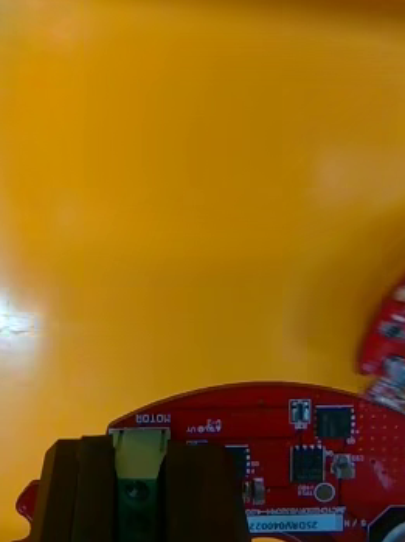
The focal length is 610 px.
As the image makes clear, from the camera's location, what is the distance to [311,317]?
0.714 ft

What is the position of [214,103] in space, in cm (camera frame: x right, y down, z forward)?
(0.4, -4.8, 17.0)

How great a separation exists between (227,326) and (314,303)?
0.030 metres

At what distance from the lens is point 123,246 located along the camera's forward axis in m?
0.193

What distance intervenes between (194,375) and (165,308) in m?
0.032

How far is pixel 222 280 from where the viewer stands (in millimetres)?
205

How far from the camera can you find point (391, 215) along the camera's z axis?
0.199 meters

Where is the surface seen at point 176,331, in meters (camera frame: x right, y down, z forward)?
(-0.009, 0.020, 0.214)

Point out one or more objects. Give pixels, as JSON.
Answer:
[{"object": "board", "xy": [312, 460]}]

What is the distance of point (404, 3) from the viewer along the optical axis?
16.1cm

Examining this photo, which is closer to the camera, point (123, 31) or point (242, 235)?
point (123, 31)

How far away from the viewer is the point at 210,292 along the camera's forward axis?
0.207 m

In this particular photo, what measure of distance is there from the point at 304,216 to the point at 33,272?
88 millimetres

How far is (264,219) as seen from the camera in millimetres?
194

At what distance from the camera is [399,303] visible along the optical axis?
199 millimetres

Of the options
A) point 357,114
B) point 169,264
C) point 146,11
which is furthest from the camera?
point 169,264

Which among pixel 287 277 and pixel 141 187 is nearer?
pixel 141 187
